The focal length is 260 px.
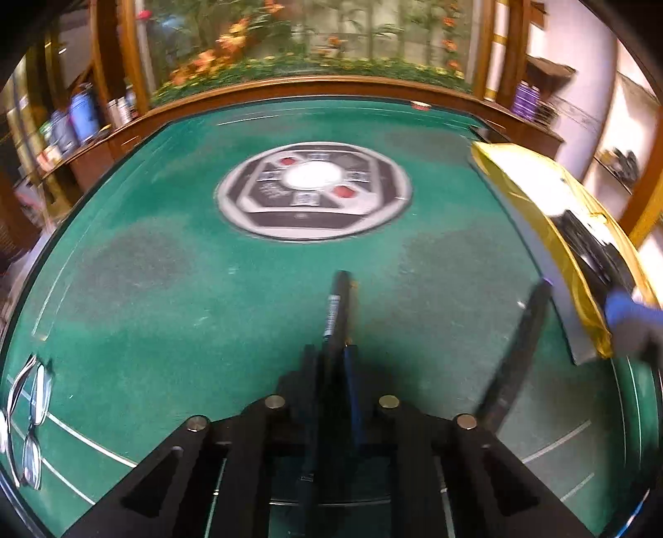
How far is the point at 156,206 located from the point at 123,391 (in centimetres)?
20.4

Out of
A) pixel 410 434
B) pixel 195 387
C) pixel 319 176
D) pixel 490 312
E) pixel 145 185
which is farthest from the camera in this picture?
pixel 145 185

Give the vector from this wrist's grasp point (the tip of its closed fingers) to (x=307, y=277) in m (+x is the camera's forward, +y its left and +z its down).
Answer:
(0.034, 0.013, -0.040)

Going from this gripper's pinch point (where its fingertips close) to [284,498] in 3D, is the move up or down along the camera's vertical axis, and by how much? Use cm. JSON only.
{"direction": "down", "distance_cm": 6.4}

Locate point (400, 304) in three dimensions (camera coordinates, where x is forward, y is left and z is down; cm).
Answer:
(15.1, -4.5, 1.1)

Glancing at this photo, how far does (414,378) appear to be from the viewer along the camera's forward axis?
0.123m

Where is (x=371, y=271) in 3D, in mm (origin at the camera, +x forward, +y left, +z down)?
(167, -29, -9)

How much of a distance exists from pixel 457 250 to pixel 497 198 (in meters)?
0.122

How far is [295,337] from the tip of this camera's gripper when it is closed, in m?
0.020

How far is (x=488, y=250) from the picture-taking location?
0.180 meters

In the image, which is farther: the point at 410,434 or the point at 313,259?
the point at 313,259

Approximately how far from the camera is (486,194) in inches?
9.26

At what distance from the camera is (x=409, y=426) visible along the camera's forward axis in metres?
0.067

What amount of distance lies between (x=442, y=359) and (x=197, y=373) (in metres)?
0.138

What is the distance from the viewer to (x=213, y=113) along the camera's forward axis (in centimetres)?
47.9

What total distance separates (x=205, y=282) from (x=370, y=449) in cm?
14.7

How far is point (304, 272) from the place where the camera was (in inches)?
6.57

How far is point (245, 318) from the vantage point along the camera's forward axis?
0.479ft

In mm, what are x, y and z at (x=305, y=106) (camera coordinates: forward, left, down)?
(438, 47, -376)

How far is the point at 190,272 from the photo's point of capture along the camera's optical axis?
168 millimetres

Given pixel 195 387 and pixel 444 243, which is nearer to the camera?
pixel 195 387

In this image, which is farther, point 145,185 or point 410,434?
point 145,185

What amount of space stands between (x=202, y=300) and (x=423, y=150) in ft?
1.064

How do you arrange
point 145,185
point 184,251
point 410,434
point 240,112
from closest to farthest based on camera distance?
point 410,434 < point 184,251 < point 145,185 < point 240,112

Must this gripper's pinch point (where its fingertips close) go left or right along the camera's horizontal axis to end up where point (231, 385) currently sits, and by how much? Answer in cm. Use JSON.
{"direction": "left", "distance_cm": 5.1}

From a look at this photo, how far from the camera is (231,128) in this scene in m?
0.373

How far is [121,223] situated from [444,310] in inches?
13.00
